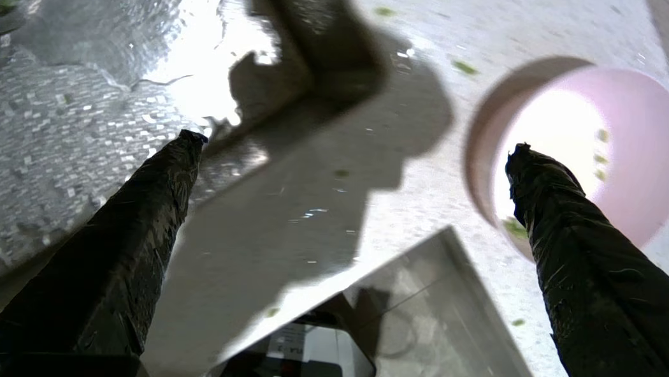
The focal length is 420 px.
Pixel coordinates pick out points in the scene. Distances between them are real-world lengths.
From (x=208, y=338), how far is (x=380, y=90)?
0.653 feet

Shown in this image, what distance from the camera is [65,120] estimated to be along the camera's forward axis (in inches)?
17.02

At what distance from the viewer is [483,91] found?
274 mm

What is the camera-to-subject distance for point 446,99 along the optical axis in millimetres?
270

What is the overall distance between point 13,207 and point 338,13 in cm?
42.9

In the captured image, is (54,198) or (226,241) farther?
(54,198)

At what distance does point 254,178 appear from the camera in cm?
25.9

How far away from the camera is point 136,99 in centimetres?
43.7

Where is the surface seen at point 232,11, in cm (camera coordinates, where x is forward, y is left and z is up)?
(40.9, 10.2, 17.7)

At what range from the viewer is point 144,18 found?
0.417m

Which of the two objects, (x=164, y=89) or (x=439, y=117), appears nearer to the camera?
(x=439, y=117)

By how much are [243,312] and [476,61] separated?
0.223 m

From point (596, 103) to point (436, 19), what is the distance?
0.419 ft

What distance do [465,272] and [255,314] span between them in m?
0.154

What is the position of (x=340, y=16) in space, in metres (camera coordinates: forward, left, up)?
(0.262, -0.003, 0.108)

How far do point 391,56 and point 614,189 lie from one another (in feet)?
0.634

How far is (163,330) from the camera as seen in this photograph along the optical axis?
268 millimetres

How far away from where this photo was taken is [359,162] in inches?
10.58

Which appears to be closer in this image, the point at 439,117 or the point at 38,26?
the point at 439,117

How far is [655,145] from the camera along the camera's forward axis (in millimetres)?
307

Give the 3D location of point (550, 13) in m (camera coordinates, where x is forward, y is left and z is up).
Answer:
(0.271, -0.137, 0.111)
